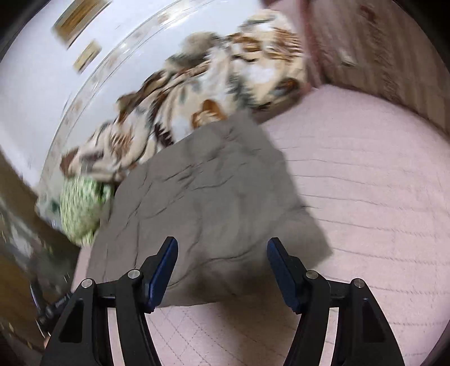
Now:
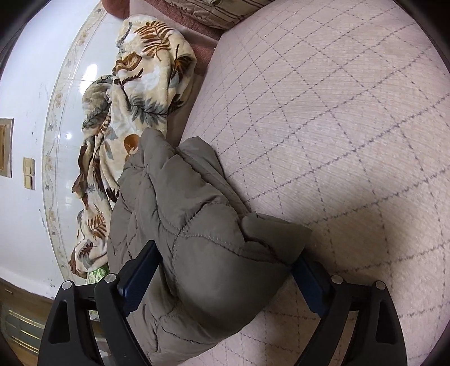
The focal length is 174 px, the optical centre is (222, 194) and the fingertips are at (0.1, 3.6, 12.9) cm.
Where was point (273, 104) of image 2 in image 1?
[344, 175]
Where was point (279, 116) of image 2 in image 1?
[344, 184]
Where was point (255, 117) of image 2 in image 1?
[328, 172]
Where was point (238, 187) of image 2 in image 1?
[302, 198]
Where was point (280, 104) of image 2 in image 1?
[348, 179]
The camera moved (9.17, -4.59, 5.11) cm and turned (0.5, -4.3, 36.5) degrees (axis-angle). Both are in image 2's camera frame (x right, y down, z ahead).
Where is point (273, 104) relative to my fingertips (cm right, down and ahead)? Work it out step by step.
Match in image 1: (344, 175)
Lens distortion: too large to triangulate
Depth ≈ 14.3 cm
Right of the camera ≈ 4.9 cm
Down from the camera ≈ -8.5 cm
Offset = (right, down, depth) - fingertips = (4.9, -8.5, 14.3) - (0.1, 3.6, 12.9) = (4.8, -12.1, 1.4) cm
Between the fingers? no
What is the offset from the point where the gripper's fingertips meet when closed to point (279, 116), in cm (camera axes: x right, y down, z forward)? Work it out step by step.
Match in image 1: (344, 184)
Lens distortion: too large to triangulate
Depth ≈ 13.5 cm
Right of the camera ≈ 5.0 cm
Down from the camera ≈ -6.9 cm
Offset = (right, down, depth) - fingertips = (5.0, -6.9, 13.5) - (0.1, 3.6, 12.9) = (4.9, -10.5, 0.6) cm
Between the fingers? no
